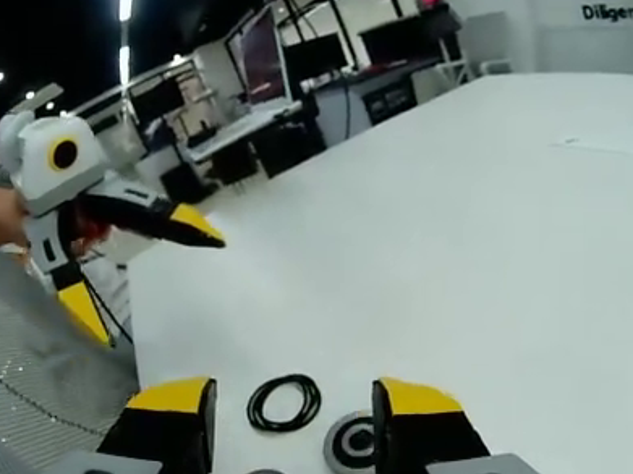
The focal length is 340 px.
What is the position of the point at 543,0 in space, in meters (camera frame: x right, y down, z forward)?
(1.328, -1.287, 1.275)

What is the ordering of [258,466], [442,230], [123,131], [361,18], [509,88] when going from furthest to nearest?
[123,131] > [361,18] > [509,88] > [442,230] > [258,466]

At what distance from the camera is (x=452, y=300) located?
24.1cm

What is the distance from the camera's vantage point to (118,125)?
3.687 meters

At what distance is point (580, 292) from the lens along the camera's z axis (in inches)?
7.51

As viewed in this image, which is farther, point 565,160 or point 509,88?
point 509,88

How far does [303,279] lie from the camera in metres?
0.331

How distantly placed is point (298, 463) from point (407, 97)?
2.166m

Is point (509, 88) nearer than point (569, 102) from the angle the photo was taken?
No

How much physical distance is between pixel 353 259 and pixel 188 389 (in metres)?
0.252

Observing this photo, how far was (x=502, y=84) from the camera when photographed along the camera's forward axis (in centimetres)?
78.0

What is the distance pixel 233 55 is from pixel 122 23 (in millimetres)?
1785

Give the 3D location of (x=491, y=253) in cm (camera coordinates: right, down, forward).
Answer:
(15.0, 1.6, 26.8)

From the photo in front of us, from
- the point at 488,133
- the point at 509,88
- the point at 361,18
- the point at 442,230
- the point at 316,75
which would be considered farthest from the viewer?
the point at 361,18

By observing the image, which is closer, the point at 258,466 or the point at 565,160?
the point at 258,466

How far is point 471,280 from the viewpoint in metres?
0.250

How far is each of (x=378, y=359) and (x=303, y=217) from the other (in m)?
0.266

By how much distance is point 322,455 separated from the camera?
168 millimetres

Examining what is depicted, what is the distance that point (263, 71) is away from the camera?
0.754 meters

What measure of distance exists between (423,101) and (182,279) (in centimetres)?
204.9

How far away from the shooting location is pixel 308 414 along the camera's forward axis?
0.194m

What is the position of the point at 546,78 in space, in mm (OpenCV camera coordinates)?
(649, -419, 720)

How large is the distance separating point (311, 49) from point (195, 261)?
7.223ft
